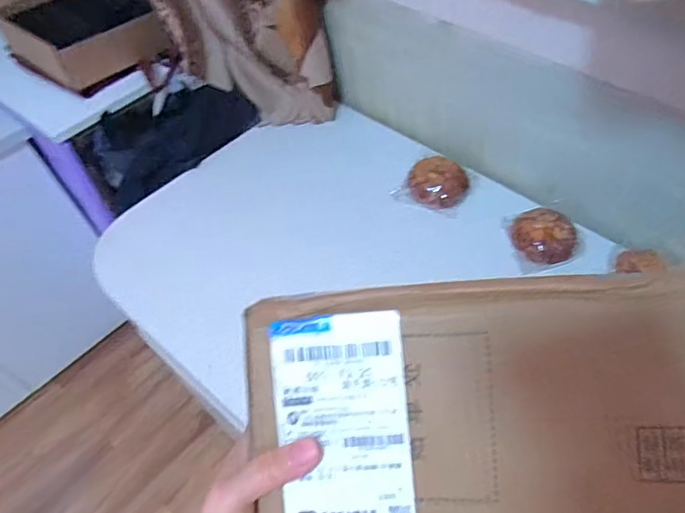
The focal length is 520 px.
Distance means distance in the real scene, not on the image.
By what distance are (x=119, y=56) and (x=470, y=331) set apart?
106.1 centimetres

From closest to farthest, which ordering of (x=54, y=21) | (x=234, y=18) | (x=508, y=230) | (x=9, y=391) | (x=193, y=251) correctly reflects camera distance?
1. (x=508, y=230)
2. (x=193, y=251)
3. (x=234, y=18)
4. (x=54, y=21)
5. (x=9, y=391)

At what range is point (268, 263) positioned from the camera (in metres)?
0.949

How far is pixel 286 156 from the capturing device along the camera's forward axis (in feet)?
3.495

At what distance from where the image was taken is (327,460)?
0.298 m

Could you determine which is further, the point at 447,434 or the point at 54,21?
the point at 54,21

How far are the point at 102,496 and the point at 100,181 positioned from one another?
870 millimetres

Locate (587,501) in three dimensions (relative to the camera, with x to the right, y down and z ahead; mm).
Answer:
(132, 132, 260)

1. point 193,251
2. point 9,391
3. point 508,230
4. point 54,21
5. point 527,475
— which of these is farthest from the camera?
point 9,391

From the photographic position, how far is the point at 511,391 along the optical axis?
27.5 centimetres

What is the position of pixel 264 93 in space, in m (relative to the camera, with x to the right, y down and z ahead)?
(-0.167, -0.362, 1.185)

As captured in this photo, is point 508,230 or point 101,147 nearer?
point 508,230

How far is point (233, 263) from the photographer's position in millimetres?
950

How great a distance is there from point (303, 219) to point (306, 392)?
713 millimetres

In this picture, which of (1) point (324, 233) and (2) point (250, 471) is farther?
(1) point (324, 233)

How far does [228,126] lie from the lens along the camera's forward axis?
1119mm

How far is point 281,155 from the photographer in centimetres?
106.7

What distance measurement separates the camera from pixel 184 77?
3.581ft

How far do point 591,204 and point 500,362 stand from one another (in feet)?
2.036

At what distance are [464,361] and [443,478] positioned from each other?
6.7 centimetres

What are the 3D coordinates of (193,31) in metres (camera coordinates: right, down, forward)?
(-0.290, -0.444, 1.076)

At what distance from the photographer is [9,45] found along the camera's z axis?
3.960 ft

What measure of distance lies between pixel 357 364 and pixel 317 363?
23 mm
